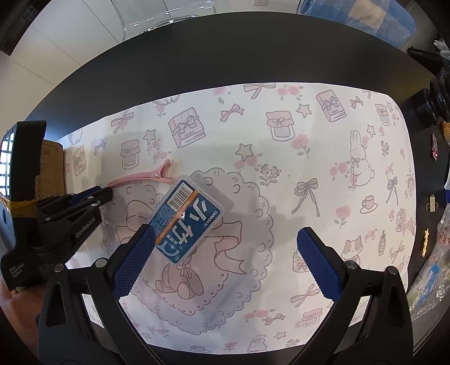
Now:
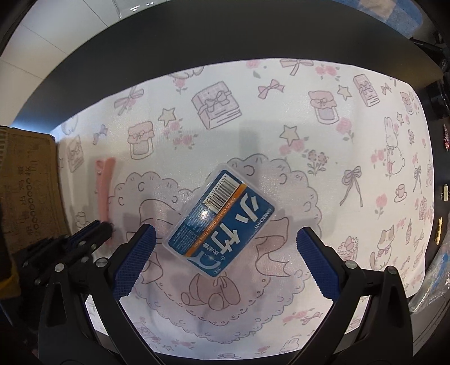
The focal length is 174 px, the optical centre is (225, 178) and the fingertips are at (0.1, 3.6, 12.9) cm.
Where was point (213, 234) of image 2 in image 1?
[173, 227]
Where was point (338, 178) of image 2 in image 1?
[290, 190]
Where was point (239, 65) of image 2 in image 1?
[207, 93]
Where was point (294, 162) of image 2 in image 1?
[247, 175]
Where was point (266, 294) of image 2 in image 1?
[226, 289]
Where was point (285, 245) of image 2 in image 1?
[240, 245]
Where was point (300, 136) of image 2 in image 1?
[254, 152]
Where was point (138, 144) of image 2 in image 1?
[128, 157]
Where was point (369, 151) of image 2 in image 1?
[328, 164]
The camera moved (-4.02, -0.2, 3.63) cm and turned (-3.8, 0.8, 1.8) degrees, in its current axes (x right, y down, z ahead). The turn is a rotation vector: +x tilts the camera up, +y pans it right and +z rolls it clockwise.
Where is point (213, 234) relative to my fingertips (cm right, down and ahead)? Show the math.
Match in image 1: (173, 227)
Lens distortion: too large to triangulate
Depth ≈ 14.7 cm
Right of the camera ≈ -1.0 cm
Down from the camera ≈ 4.9 cm
Offset = (right, down, depth) − fingertips = (-1.0, 4.9, 14.7) − (0.1, 3.6, 12.9) = (-1.1, 1.3, 1.8) cm
Between the fingers? maybe
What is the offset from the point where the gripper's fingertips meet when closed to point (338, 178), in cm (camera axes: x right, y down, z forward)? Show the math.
Match in image 1: (290, 190)
Lens distortion: too large to triangulate
Depth ≈ 14.0 cm
Right of the camera ≈ 10.7 cm
Down from the camera ≈ 0.1 cm
Offset = (right, down, depth) − fingertips = (10.7, 0.1, 14.0) − (0.1, 3.6, 12.9) = (10.6, -3.5, 1.1) cm
Between the fingers? no
